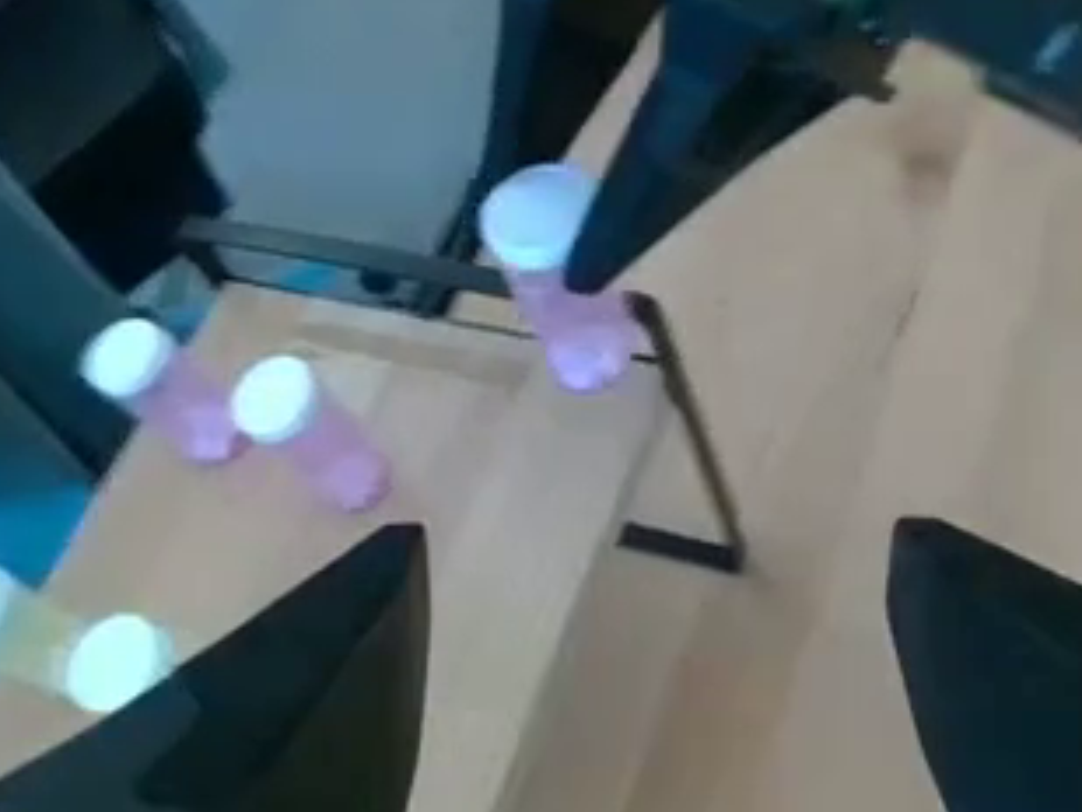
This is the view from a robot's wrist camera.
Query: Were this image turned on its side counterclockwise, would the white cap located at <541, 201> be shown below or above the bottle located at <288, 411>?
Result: Above.
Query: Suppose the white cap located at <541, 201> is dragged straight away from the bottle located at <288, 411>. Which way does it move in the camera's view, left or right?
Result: Right.
